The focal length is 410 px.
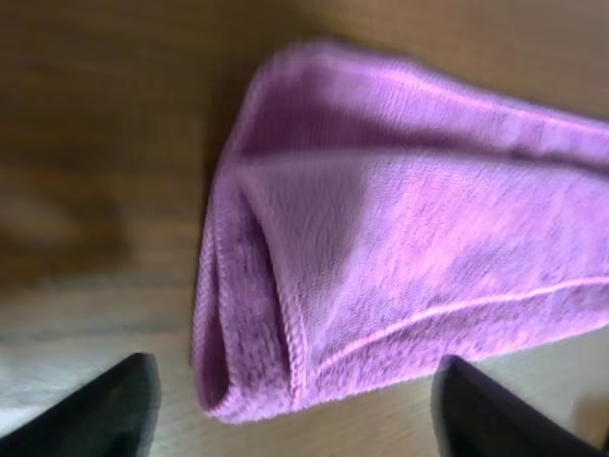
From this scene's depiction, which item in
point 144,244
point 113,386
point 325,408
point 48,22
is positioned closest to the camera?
point 113,386

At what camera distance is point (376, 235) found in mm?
134

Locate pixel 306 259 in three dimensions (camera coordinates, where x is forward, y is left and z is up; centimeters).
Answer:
(11.6, 0.0, -0.9)

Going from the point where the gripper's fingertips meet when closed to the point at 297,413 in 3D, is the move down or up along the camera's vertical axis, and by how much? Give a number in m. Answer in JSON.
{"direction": "down", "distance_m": 0.040}

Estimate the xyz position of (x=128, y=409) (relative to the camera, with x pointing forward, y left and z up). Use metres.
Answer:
(0.078, 0.034, -0.035)

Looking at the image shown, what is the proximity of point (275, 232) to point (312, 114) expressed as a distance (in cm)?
5.1

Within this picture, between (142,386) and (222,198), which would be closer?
(142,386)

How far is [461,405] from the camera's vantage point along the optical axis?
0.08 m

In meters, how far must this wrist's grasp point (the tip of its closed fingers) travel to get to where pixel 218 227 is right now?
0.04

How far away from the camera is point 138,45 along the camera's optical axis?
0.11m

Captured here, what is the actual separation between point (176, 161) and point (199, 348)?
5.9 cm

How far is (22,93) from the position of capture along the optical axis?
0.326ft

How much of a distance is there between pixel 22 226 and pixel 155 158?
39mm

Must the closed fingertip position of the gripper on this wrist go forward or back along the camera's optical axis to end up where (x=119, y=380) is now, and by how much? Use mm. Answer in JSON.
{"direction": "back", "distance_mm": 20}

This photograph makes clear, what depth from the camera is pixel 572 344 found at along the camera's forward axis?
0.942 ft

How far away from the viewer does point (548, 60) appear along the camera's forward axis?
0.709ft

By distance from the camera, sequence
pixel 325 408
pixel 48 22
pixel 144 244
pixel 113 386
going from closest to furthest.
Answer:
pixel 113 386 < pixel 48 22 < pixel 144 244 < pixel 325 408

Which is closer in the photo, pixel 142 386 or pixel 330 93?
pixel 142 386

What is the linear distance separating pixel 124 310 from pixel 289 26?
104 mm

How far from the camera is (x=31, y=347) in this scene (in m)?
0.11

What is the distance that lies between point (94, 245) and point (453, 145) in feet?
0.48

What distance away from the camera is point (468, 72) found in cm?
18.5

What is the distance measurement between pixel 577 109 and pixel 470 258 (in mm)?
137

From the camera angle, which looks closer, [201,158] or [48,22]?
[48,22]

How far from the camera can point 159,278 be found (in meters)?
0.13

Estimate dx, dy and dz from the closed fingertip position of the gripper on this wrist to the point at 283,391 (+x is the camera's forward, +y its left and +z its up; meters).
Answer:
(0.027, 0.003, -0.015)

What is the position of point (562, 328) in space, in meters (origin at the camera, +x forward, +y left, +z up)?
(0.237, -0.147, -0.057)
